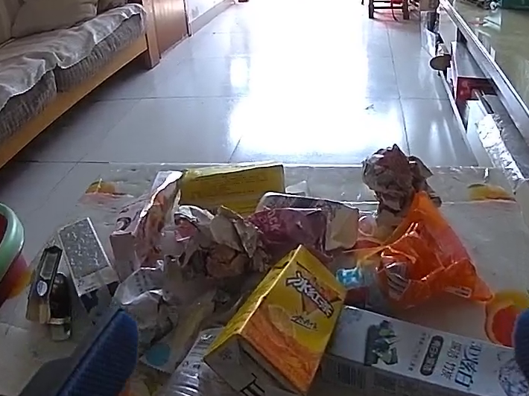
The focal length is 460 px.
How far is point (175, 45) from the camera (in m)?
2.736
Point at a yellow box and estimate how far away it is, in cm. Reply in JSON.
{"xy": [269, 349], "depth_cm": 24.6}
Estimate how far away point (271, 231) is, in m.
0.403
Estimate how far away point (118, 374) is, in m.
0.093
